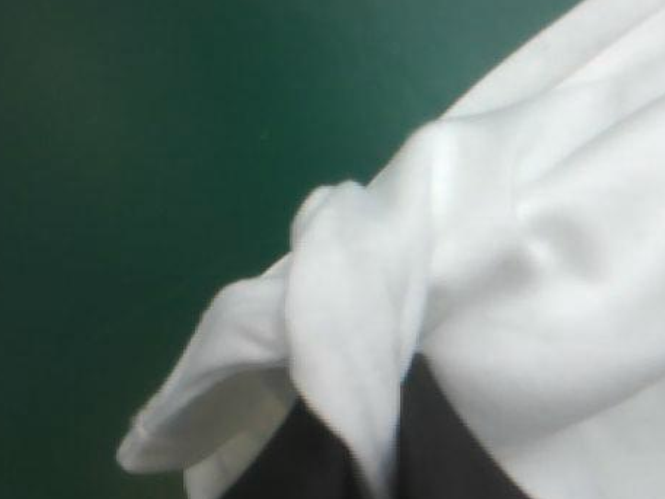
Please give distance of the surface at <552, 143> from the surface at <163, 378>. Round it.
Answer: 0.11m.
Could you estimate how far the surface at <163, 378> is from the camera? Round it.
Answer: 0.18m.
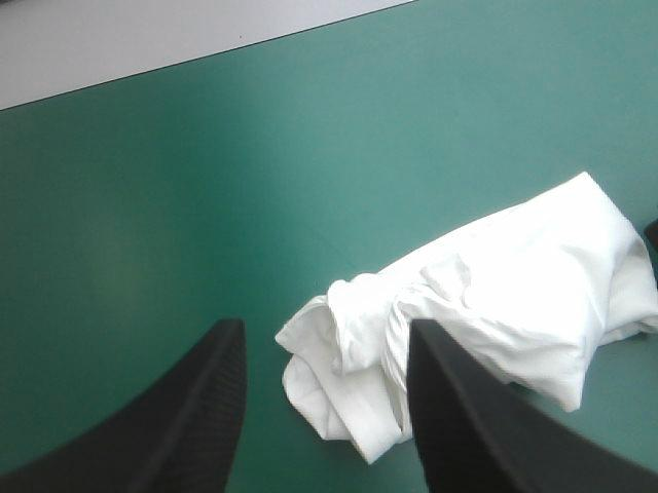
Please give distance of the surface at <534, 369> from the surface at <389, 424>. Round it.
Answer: 0.10m.
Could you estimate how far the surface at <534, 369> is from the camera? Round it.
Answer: 0.31m.
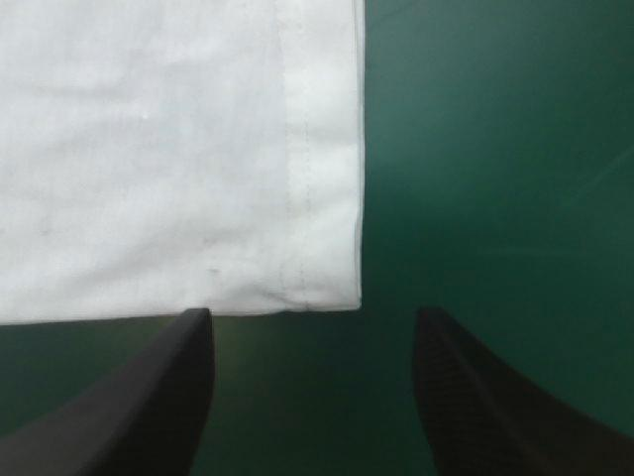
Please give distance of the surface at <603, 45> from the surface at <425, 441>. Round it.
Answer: 0.13m.
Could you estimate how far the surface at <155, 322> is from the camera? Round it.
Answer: 0.15m.
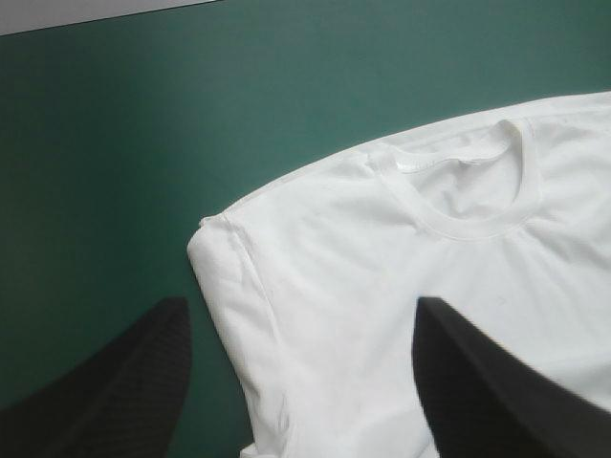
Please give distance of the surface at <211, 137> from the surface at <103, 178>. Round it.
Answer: 0.11m.
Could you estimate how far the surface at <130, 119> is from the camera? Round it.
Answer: 0.49m.
